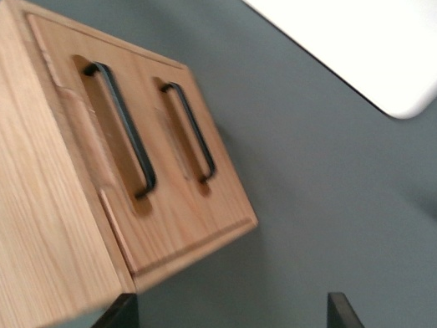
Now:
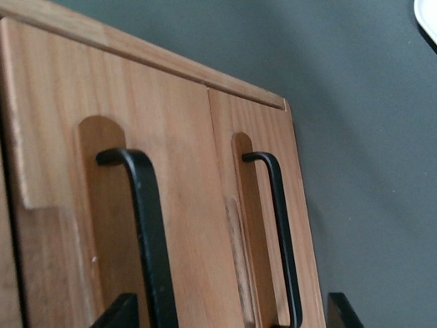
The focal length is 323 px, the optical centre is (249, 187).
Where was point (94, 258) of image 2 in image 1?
[93, 111]
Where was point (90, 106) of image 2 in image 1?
[73, 51]
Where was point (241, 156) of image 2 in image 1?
[160, 89]
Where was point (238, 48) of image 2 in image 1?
[148, 44]
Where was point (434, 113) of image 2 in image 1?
[269, 49]
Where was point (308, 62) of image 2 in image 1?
[194, 40]
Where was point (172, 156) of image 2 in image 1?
[118, 80]
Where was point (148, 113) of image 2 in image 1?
[101, 59]
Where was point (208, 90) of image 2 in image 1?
[131, 54]
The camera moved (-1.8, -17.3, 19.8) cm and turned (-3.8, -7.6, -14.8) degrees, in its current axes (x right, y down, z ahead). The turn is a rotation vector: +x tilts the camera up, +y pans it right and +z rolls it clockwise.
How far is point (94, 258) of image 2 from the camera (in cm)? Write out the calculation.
In image 1: (93, 111)
Lens distortion: small
Without the rotation = (93, 111) rotated by (3.8, 7.6, 14.8) degrees = (166, 61)
Disparity in y = 61 − 258 = -197 px
Pixels from centre = 61 − 187 = -126 px
Depth = (focal length × move down − pixels from centre × move ahead) ÷ disparity = (323 × (-17.3) − (-126) × 19.8) ÷ (-197) = (-5587.9 − (-2494.8)) ÷ (-197) = -3093.1 ÷ (-197) = 15.7 cm
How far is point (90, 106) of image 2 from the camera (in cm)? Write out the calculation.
In image 1: (73, 51)
Lens distortion: small
Without the rotation = (73, 51) rotated by (3.8, 7.6, 14.8) degrees = (161, -1)
Disparity in y = -1 − 106 = -107 px
Pixels from centre = -1 − 187 = -188 px
Depth = (focal length × move down − pixels from centre × move ahead) ÷ disparity = (323 × (-17.3) − (-188) × 19.8) ÷ (-107) = (-5587.9 − (-3722.4)) ÷ (-107) = -1865.5 ÷ (-107) = 17.4 cm
